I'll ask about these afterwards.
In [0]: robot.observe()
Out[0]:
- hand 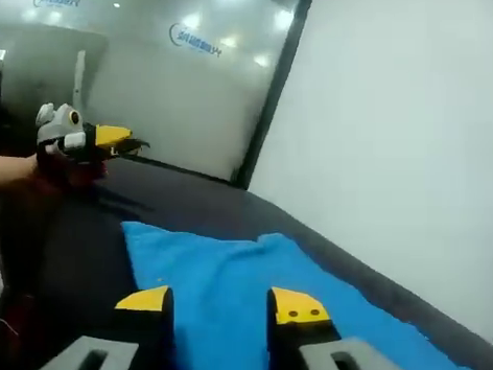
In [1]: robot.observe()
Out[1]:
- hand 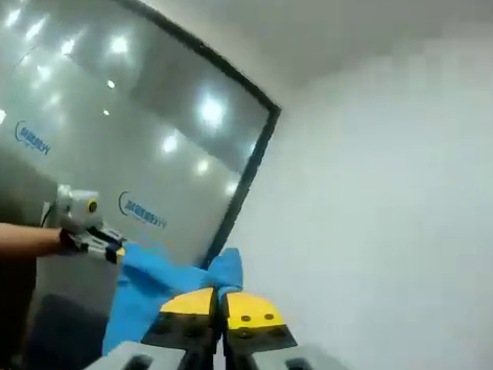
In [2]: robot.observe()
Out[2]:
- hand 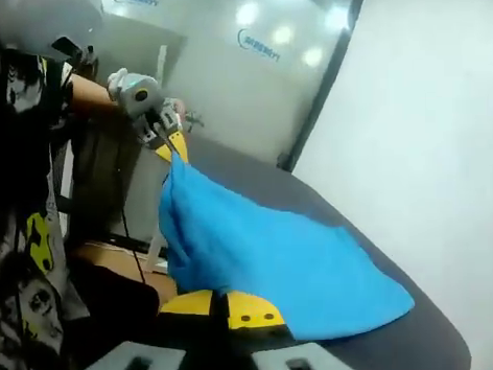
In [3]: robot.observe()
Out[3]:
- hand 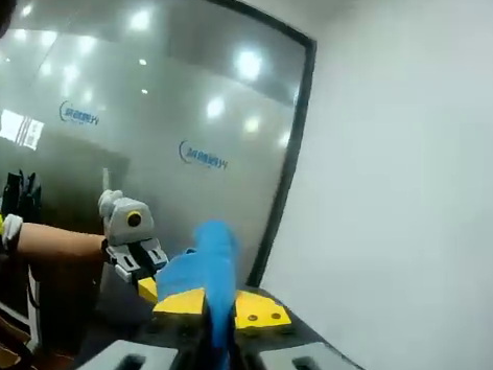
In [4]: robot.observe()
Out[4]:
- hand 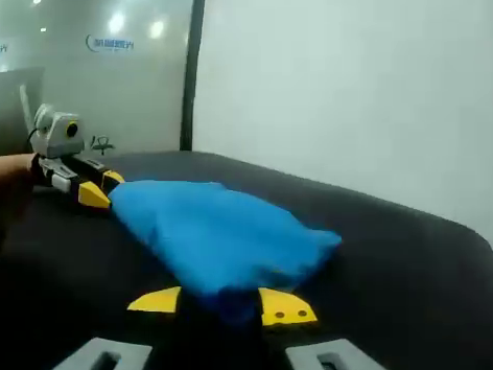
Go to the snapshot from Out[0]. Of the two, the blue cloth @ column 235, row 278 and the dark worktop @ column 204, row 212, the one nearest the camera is the blue cloth.
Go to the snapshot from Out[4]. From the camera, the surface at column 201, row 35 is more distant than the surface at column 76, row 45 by fourteen inches.
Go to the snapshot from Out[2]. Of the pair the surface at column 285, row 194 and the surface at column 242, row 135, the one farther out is the surface at column 242, row 135.
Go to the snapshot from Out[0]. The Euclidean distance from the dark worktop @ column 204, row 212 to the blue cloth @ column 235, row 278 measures ten inches.
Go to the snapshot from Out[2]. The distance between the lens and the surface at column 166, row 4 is twenty-eight inches.
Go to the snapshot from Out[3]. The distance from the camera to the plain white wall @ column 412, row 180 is twenty inches.
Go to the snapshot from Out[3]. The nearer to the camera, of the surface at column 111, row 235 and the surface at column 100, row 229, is the surface at column 111, row 235.
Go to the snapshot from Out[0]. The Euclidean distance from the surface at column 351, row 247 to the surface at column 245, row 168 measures twenty-five inches.
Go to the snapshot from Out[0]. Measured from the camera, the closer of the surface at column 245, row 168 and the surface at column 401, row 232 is the surface at column 401, row 232.
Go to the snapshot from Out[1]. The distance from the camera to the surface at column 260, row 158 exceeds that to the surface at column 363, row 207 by twenty-seven inches.
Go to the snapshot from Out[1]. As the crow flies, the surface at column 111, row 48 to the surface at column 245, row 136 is thirty-eight inches.
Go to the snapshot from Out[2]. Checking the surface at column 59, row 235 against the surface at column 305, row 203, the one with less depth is the surface at column 59, row 235.
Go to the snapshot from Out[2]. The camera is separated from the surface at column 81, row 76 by twenty inches.
